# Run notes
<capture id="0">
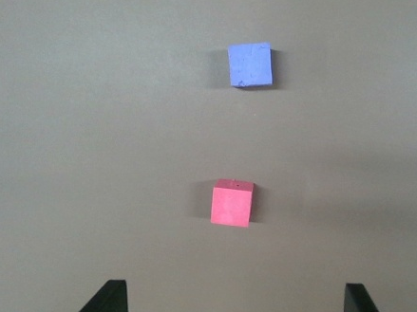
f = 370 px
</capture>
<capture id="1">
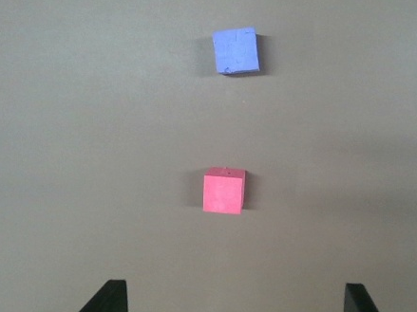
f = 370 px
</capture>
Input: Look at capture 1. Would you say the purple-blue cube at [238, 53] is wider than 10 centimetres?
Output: no
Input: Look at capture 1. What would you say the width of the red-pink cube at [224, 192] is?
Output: roughly 6.4 centimetres
